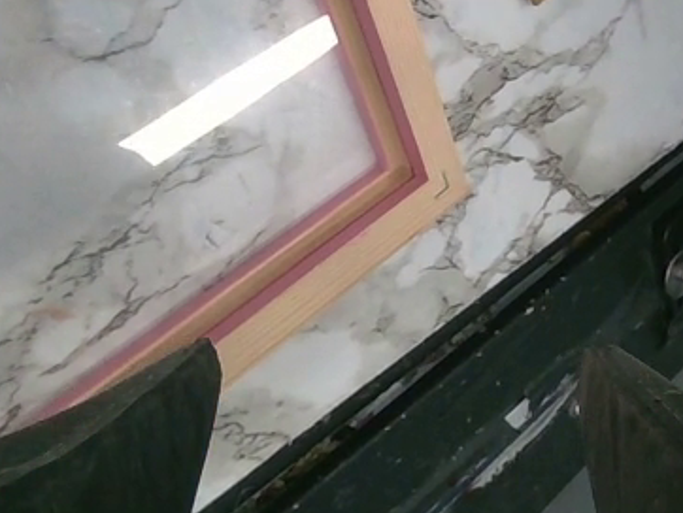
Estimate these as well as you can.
**Question:** How far off is pixel (627, 451) from whoever took this picture? Round it. Answer in a sentence.
**Answer:** In camera coordinates, pixel (627, 451) has a depth of 11cm.

**Question:** how far pixel (682, 131) from pixel (593, 264)
Round it. Answer in a sentence.
**Answer:** The vector from pixel (682, 131) to pixel (593, 264) has a length of 9cm.

**Question:** Camera distance of pixel (338, 327)? Round it. Answer in a sentence.
**Answer:** Pixel (338, 327) is at a depth of 27cm.

**Question:** nearer the camera? pixel (289, 110) or pixel (682, 131)
Answer in a sentence.
**Answer:** Between pixel (682, 131) and pixel (289, 110), the nearer to the camera turns out to be pixel (289, 110).

**Question:** From where the camera stands, is pixel (223, 457) or pixel (593, 264) closer? Answer in a sentence.
**Answer:** Of pixel (223, 457) and pixel (593, 264), nearest the camera position is pixel (223, 457).

**Question:** Please tell me the depth of pixel (149, 2) as seen from the camera. Round it. Answer in a sentence.
**Answer:** Pixel (149, 2) has a depth from the camera of 21cm.

